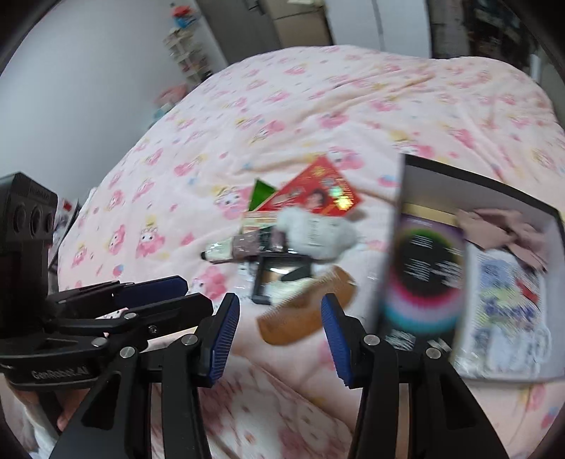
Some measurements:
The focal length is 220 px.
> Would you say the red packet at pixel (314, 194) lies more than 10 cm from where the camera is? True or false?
true
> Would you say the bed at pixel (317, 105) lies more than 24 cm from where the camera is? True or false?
true
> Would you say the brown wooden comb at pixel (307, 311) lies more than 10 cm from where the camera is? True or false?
true
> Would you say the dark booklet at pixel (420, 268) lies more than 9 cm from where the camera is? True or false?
true
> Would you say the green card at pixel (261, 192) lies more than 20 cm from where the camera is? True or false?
true
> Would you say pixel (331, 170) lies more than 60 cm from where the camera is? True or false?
false
